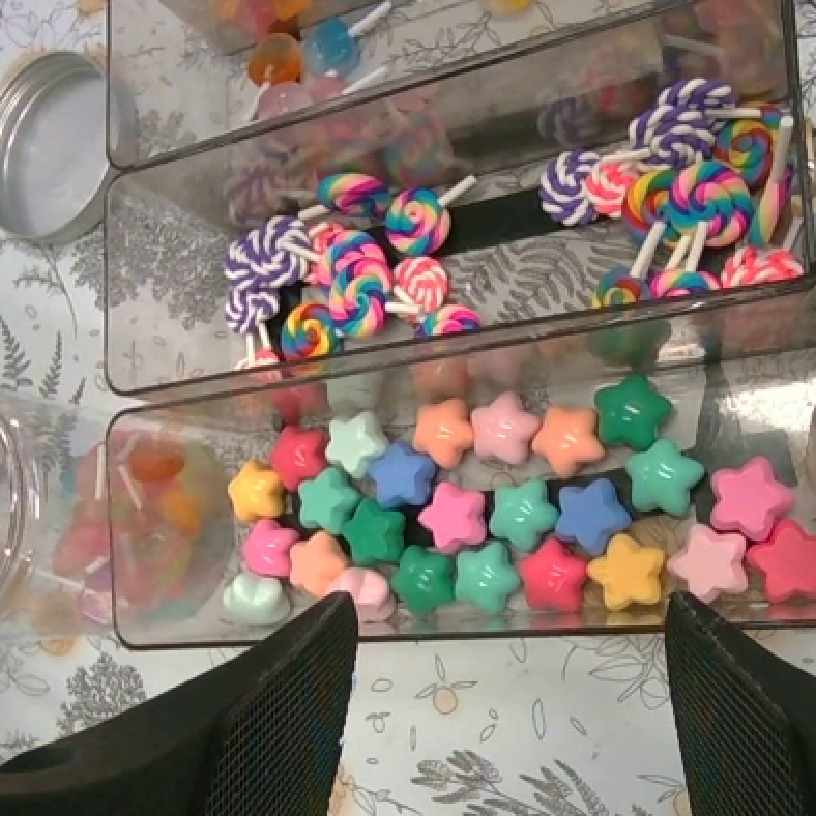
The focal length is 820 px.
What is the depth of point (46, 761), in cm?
7.3
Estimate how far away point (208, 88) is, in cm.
33.6
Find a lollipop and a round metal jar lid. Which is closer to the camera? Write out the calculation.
Lollipop: pixel (417, 216), depth ≈ 29.1 cm
Round metal jar lid: pixel (44, 172), depth ≈ 37.8 cm
Comparison: 29.1 < 37.8
Closer to the camera: lollipop
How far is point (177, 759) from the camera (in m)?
0.07
